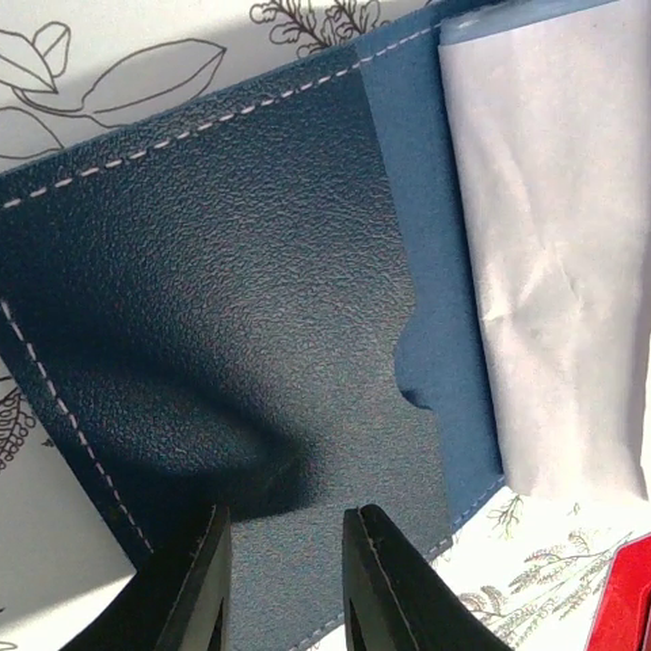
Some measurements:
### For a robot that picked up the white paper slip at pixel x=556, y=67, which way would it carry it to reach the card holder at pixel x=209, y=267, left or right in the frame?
Left.

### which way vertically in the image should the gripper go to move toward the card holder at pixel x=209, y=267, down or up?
Up.

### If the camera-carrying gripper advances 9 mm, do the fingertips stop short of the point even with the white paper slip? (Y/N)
Y.

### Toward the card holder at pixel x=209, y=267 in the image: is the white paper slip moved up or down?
Down.

